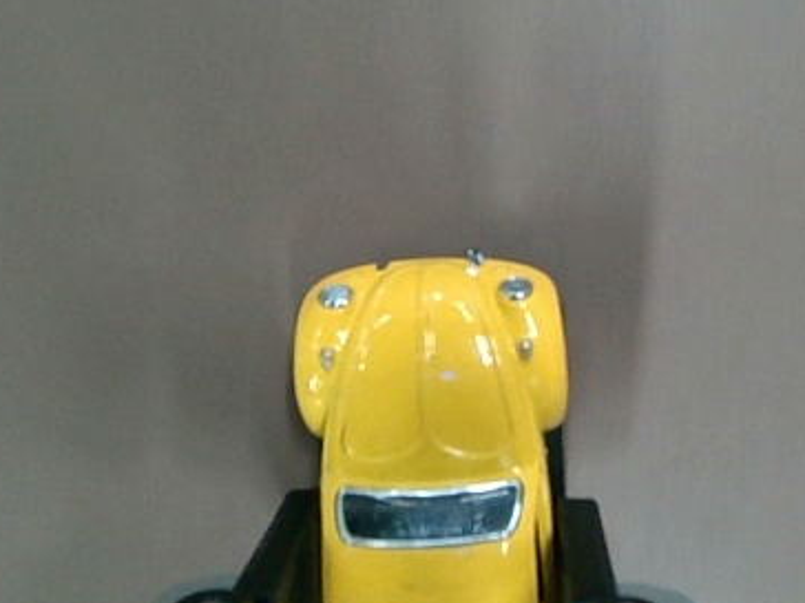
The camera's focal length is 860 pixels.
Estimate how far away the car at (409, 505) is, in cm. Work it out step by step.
Actual size: about 3.6 cm
Edge pixels: (321, 505), (551, 505)
Size in pixels = 551 - 321 = 230 px
Distance = focal length * actual size / size in pixels = 860 * 3.6 / 230 = 13.5 cm
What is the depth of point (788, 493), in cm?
17.2
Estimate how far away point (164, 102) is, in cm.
15.7
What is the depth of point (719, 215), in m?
0.17
